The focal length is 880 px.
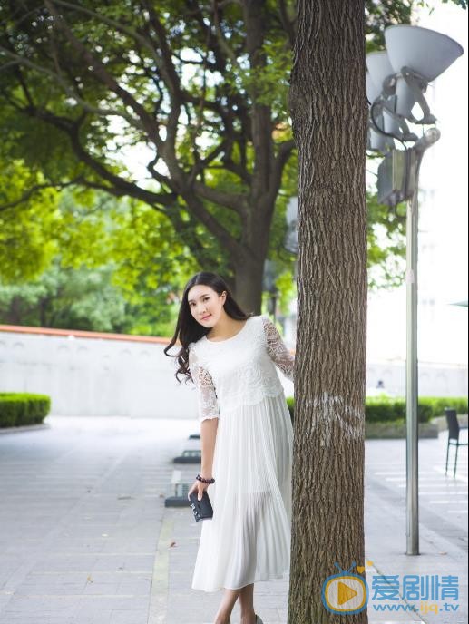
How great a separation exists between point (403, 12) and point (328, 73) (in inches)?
279

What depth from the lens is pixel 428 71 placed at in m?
7.25

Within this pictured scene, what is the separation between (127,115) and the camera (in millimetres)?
11797

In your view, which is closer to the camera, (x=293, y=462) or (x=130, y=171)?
(x=293, y=462)

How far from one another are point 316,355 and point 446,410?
891cm

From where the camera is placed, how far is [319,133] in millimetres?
4184

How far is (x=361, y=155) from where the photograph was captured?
13.8ft

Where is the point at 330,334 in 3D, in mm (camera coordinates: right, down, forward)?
(446, 103, 4094)

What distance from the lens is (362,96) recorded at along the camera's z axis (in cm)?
424

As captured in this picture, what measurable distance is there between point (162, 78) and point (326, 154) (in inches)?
372

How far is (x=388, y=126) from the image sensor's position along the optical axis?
787 centimetres

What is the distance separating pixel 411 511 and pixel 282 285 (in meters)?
16.9

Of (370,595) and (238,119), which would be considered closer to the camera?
(370,595)

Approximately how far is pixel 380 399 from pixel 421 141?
43.1 feet

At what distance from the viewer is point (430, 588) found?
602 centimetres

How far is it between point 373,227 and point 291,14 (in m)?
4.22

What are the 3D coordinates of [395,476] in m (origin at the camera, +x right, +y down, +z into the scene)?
(2.33, 2.38, 12.76)

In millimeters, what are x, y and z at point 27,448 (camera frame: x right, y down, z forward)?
(-3754, 2478, 16031)

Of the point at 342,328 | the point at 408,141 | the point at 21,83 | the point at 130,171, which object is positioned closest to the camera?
the point at 342,328

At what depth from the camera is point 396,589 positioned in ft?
19.4

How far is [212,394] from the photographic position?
486 centimetres

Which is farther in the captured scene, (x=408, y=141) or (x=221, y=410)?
(x=408, y=141)

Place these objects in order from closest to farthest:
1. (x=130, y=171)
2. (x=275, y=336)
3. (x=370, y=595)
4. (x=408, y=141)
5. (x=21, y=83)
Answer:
(x=275, y=336)
(x=370, y=595)
(x=408, y=141)
(x=21, y=83)
(x=130, y=171)
